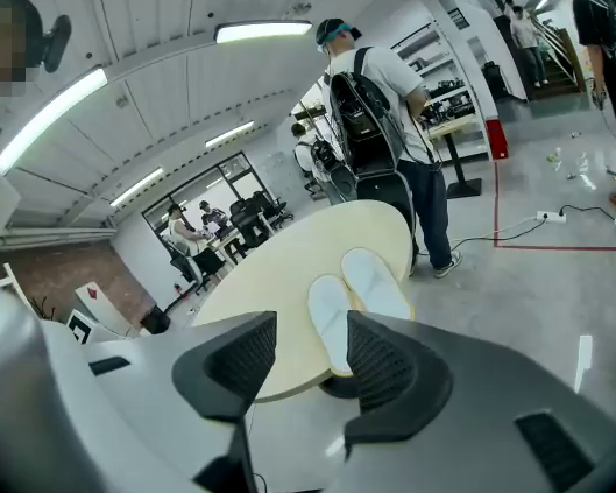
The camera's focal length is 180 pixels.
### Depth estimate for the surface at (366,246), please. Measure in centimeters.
50.0 cm

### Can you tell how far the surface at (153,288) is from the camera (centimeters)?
417.9 cm

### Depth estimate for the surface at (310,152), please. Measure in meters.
2.006 m

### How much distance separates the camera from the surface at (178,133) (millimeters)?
2559 mm

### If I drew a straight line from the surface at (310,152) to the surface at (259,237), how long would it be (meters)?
1.731 m

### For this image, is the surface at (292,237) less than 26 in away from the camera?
No

